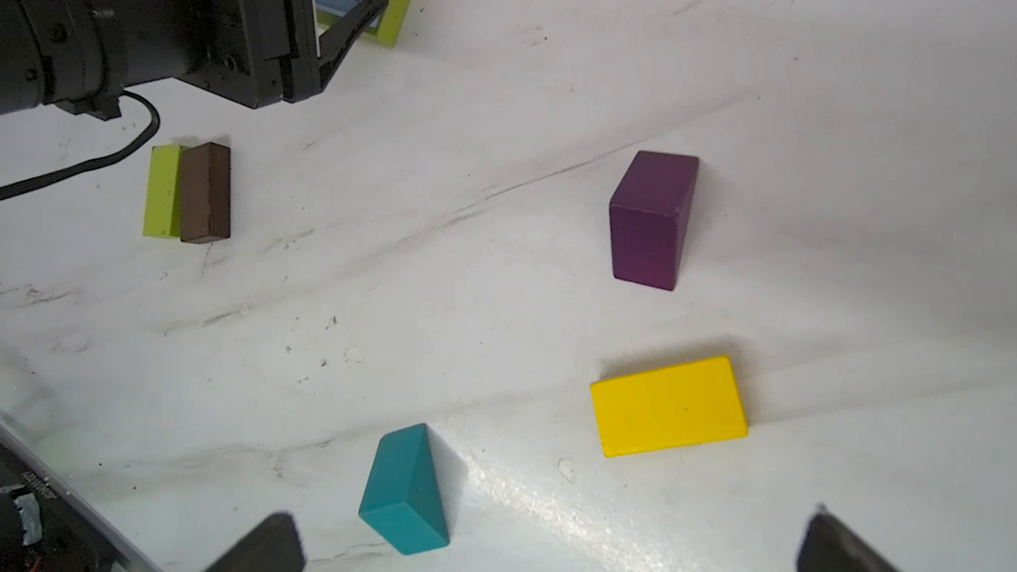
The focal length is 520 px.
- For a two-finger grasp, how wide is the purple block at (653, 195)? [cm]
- 3.2 cm
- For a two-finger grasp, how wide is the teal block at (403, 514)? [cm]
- 3.6 cm
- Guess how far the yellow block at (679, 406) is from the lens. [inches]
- 8.3 in
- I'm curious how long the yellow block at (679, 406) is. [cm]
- 6.0 cm
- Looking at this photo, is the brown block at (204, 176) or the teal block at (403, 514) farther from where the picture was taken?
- the brown block
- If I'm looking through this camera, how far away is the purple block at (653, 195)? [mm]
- 215 mm
